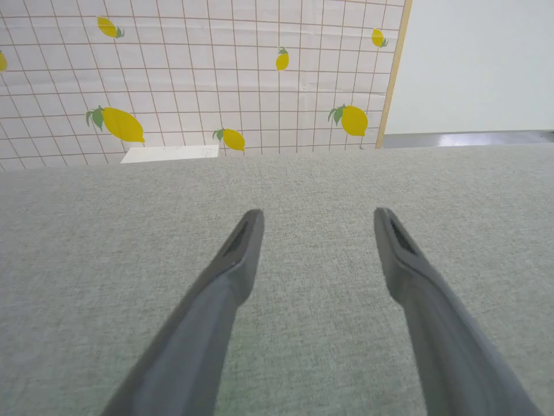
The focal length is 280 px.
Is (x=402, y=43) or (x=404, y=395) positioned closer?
(x=404, y=395)

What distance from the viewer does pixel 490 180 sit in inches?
9.36

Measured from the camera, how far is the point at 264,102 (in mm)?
734

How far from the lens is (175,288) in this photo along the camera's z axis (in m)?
0.155

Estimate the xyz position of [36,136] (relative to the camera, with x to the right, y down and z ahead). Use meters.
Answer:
(-0.585, -0.174, 0.725)

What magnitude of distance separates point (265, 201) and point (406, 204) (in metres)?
0.108

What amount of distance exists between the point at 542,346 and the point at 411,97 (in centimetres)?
99.8

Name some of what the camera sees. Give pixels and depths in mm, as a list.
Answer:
- lemon-patterned wall (169, 75): 673 mm
- white panel (516, 64): 897 mm

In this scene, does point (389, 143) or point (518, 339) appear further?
point (389, 143)

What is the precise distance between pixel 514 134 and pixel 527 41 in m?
0.385

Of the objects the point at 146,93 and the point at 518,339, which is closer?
the point at 518,339

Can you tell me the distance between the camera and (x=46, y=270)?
0.557 ft

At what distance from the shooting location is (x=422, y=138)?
1048 millimetres

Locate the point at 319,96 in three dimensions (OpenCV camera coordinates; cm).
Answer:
(11.2, -29.7, 73.7)

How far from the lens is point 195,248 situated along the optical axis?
7.11 inches

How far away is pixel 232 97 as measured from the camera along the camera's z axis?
71.9cm

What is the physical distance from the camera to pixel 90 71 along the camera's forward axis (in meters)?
0.649

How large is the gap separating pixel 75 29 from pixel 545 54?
4.704ft
